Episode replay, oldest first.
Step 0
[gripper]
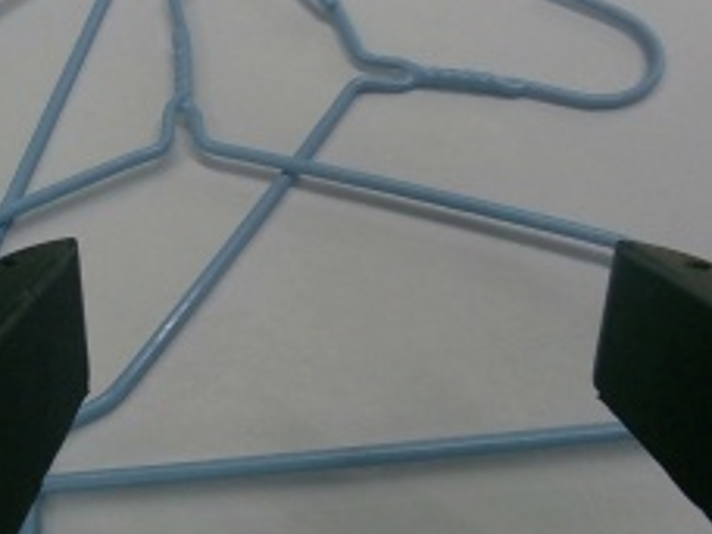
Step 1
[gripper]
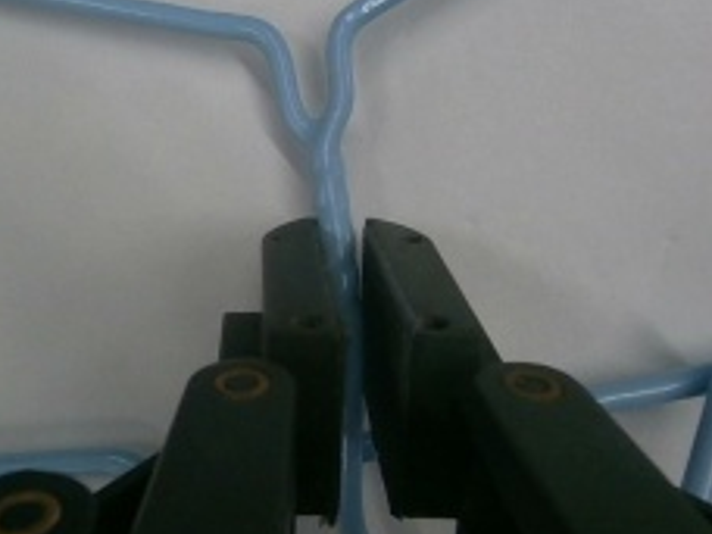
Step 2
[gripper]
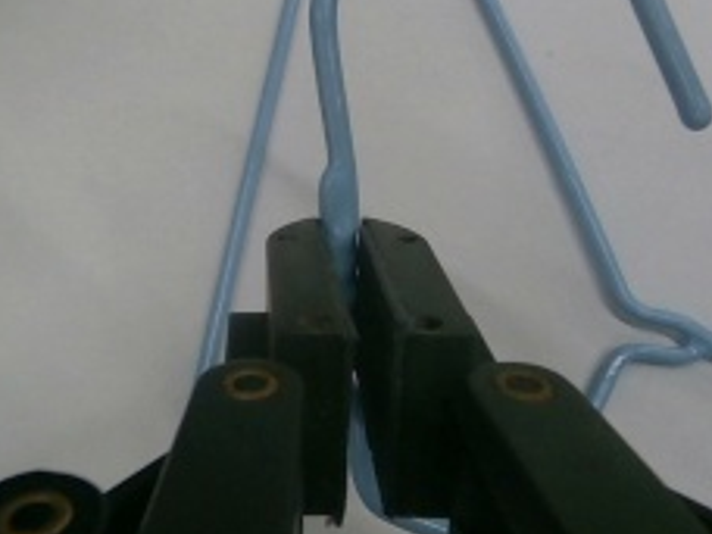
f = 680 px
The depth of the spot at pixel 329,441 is 0.080 m.
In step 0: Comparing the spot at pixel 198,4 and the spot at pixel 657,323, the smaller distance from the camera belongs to the spot at pixel 657,323.
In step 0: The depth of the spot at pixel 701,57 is 0.242 m.
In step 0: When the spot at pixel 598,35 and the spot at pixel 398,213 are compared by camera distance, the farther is the spot at pixel 598,35.
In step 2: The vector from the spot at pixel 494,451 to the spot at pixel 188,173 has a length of 0.141 m.
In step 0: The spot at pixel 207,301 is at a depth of 0.183 m.
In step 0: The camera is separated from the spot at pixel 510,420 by 0.171 m.
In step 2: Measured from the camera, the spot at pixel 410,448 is 0.080 m away.
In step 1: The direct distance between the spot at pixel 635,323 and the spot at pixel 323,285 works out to 0.058 m.
